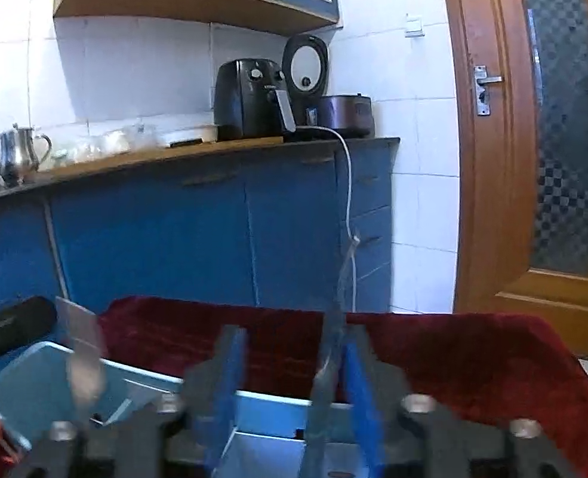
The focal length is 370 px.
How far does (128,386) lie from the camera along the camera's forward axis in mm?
158

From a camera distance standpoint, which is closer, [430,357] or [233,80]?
[430,357]

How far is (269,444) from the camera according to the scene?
142 mm

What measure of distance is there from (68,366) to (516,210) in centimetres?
134.8

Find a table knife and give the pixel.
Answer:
(319, 413)

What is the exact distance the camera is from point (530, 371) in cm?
27.0

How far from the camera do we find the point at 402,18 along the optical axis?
1.238m

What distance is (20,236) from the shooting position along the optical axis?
0.510 m

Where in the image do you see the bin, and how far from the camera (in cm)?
[277,402], 13.9 cm

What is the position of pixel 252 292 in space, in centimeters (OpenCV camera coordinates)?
(-11.0, 14.1, 95.8)

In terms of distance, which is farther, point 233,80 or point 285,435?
point 233,80

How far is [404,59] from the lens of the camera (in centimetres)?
129.0

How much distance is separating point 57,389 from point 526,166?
1.354 metres

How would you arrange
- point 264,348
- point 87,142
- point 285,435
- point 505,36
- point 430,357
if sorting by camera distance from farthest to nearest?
point 505,36
point 87,142
point 264,348
point 430,357
point 285,435

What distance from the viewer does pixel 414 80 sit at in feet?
4.234

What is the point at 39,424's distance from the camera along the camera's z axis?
0.155 m

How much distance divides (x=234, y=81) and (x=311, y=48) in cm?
51.4

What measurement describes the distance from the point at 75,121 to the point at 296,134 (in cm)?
74.0

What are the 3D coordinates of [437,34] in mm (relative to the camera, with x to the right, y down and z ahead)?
(551, -779, 1166)
